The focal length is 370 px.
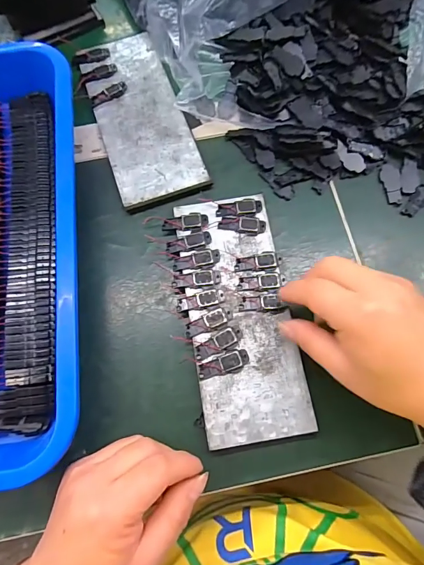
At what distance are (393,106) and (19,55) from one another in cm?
34.8

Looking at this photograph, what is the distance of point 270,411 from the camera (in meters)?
0.270

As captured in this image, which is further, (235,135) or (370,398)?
(235,135)

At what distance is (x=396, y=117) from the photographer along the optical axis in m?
0.345

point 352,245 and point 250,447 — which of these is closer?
point 250,447

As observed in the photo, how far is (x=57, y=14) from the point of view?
1.250 ft

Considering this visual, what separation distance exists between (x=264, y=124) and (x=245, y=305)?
0.176 metres

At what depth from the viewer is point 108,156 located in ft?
1.122

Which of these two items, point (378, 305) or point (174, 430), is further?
point (174, 430)

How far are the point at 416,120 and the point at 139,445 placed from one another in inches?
14.73

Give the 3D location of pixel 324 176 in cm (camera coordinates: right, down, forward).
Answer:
(10.1, -9.5, 33.4)

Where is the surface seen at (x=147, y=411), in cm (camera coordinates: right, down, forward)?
(-4.9, 9.8, 28.2)

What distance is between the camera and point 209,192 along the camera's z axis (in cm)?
33.4

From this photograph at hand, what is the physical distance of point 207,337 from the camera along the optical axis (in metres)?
0.288

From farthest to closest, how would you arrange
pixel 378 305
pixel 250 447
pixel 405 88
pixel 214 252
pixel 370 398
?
1. pixel 405 88
2. pixel 214 252
3. pixel 250 447
4. pixel 370 398
5. pixel 378 305

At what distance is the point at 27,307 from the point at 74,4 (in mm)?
321

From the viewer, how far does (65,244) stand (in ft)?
0.904

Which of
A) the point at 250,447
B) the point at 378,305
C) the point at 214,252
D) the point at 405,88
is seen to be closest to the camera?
the point at 378,305

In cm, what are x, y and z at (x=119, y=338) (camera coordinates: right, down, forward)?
(-7.5, 4.5, 29.9)

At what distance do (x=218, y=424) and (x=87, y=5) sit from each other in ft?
1.437

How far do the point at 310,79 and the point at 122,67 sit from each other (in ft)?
0.615

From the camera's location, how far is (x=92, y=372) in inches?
11.48

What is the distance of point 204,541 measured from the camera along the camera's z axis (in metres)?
0.285
